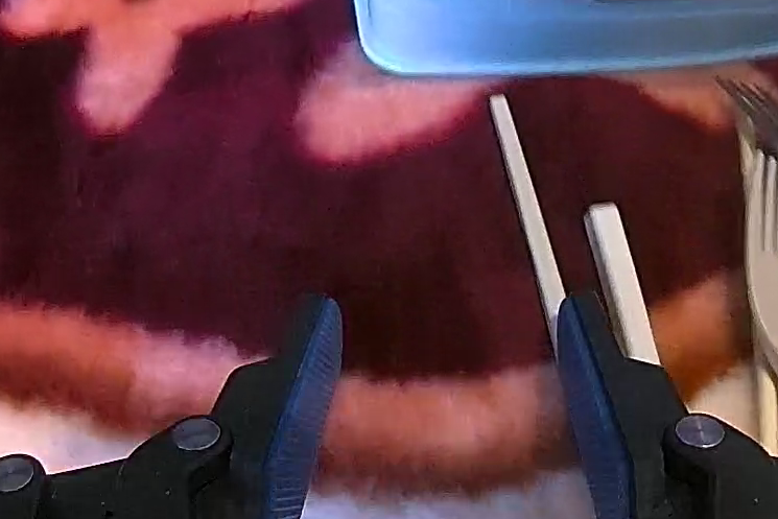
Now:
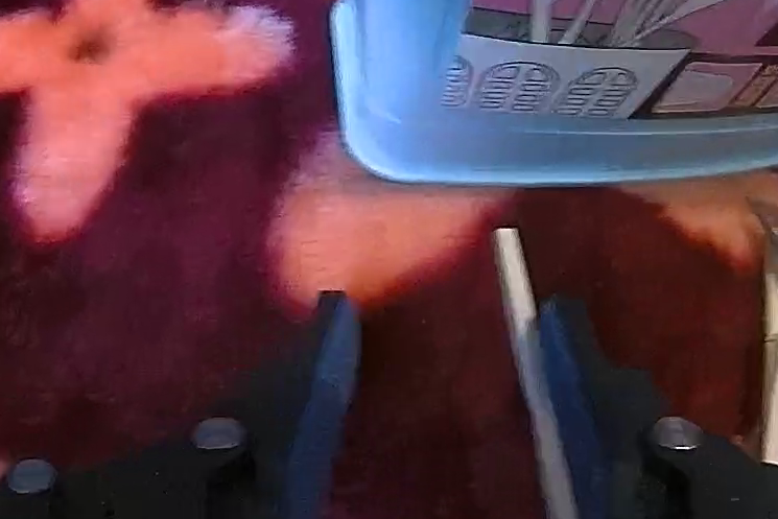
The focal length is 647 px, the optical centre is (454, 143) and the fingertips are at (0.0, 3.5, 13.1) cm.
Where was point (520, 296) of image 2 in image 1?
[514, 150]
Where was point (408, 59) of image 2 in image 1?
out of view
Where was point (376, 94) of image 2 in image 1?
out of view
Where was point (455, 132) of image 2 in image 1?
[449, 18]
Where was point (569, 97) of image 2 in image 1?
out of view
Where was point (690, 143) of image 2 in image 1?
[657, 28]
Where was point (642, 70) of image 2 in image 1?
out of view
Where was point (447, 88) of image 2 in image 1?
out of view
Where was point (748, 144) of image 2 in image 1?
[713, 35]
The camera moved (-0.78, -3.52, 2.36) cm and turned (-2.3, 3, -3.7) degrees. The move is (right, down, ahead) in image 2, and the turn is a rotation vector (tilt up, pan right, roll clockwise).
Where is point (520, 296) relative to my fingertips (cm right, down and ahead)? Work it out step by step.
In image 1: (514, 150)
Lens distortion: small
Without the rotation = (514, 150) rotated by (2.3, -3, 3.7) degrees = (480, 127)
Parallax in y = 127 - 296 = -169 px
Pixels from centre = 127 - 143 = -16 px
Depth = (focal length * move down - pixels from centre * move ahead) / parallax = (647 * (-3.52) - (-16) * 2.36) / (-169) = (-2277.44 - (-37.76)) / (-169) = -2239.68 / (-169) = 13.3 cm
Right of the camera = (x - centre x) * depth / focal length = (520 - 454) * 13.3 / 647 = 1.4 cm
Down from the camera = (y - centre y) * depth / focal length = (296 - 143) * 13.3 / 647 = 3.1 cm
Offset = (right, down, depth) - fingertips = (1.4, 3.1, 13.3) - (0.0, 3.5, 13.1) = (1.4, -0.4, 0.2) cm
Would closing now pinch that exact spot? yes
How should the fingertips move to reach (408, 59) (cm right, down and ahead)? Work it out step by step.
In image 1: out of view, so can't triangulate
Estimated depth ~ 11.3 cm
Right of the camera = (x - centre x) * depth / focal length = (408 - 454) * 11.3 / 647 = -0.8 cm
Down from the camera = (y - centre y) * depth / focal length = (59 - 143) * 11.3 / 647 = -1.5 cm
Offset = (right, down, depth) - fingertips = (-0.8, -1.5, 11.3) - (0.0, 3.5, 13.1) = (-0.8, -5.0, -1.8) cm
Would closing now pinch that exact spot? no
